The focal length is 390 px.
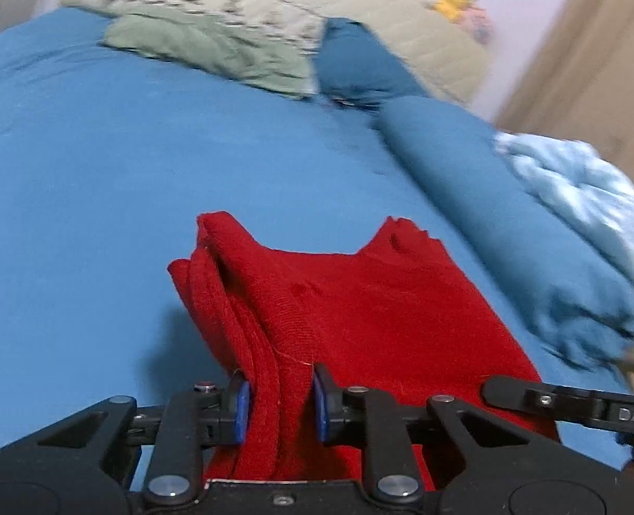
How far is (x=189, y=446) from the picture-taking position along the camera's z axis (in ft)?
0.232

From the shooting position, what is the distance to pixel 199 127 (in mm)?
648

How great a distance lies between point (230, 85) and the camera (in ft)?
3.136

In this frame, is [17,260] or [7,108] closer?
[17,260]

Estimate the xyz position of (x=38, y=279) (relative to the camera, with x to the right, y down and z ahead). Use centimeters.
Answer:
(-23.1, 1.5, 26.4)

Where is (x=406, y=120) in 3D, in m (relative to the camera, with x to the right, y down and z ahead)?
(0.263, -0.401, 1.063)

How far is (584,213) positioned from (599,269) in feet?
0.412

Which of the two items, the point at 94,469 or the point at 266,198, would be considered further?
the point at 266,198

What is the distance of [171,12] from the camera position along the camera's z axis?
0.956 metres

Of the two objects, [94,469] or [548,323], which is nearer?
[94,469]

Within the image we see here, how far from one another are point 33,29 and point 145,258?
2.904ft

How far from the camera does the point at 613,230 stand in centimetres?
60.9

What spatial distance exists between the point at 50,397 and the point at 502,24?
83.65 inches

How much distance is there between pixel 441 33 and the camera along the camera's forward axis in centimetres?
144.5

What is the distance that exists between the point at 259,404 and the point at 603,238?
0.792 m

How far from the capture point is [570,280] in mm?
586

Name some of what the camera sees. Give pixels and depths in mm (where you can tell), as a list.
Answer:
- green pillow (210, 46): 954 mm
- rolled blue blanket (496, 205): 742 mm
- blue bedsheet (26, 184): 333 mm
- red knit garment (339, 310)

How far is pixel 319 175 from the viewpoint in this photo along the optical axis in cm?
71.5
